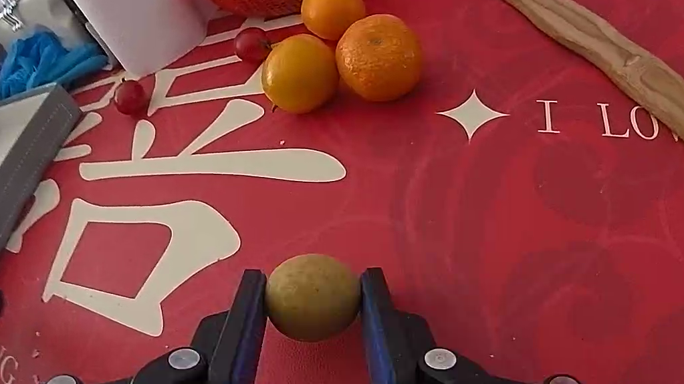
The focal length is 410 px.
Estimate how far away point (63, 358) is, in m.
0.15
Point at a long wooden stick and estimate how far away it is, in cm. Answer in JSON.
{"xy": [640, 75], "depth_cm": 12.9}
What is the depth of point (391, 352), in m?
0.08
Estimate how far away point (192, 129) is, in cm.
22.2
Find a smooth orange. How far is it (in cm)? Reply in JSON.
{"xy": [299, 78], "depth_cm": 17.5}
